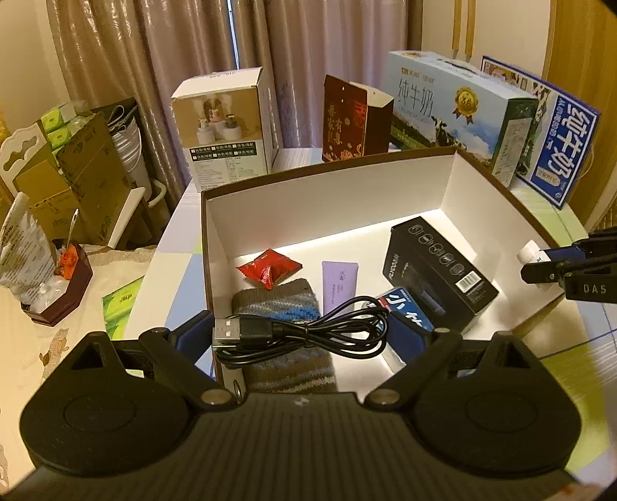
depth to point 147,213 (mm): 1215
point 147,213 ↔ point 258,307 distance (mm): 1162
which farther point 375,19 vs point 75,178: point 375,19
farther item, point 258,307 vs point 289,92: point 289,92
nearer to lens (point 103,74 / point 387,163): point 387,163
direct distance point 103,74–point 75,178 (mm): 846
